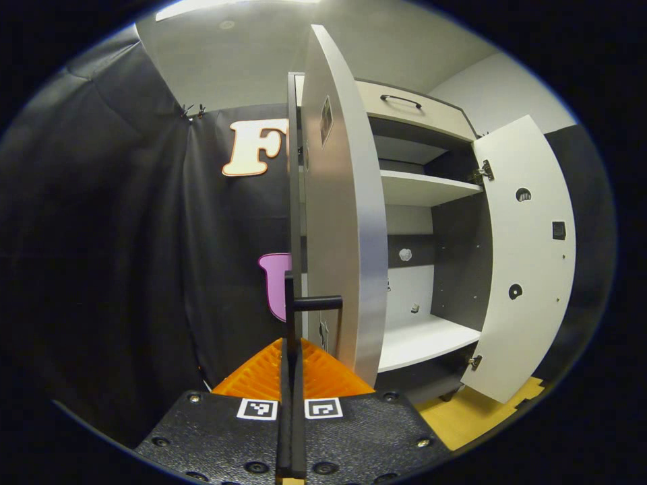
Operator: From the camera, how far is the shoe cabinet at column 423, row 190?
Robot: The shoe cabinet at column 423, row 190 sits 0.478 m from the camera.
Operator: How far is the shut drawer at column 407, row 110 from me, looking through this camera?
Robot: From where the picture was taken, the shut drawer at column 407, row 110 is about 0.379 m away.
Operator: Pixel column 263, row 303 — depth?
Robot: The camera's distance to pixel column 263, row 303 comes out to 0.701 m.
Operator: How far is the shut drawer at column 407, row 110 located from the shoe cabinet at column 423, row 190?
Robot: The shut drawer at column 407, row 110 and the shoe cabinet at column 423, row 190 are 0.222 m apart.
Operator: Please determine whether pixel column 298, row 234 is closer to the camera than pixel column 411, row 132. Write 1 for yes and 0 for no.
Robot: 1
Operator: I want to know how far pixel column 364, row 364 is from the camera.
Robot: Looking through the camera, pixel column 364, row 364 is about 0.097 m away.
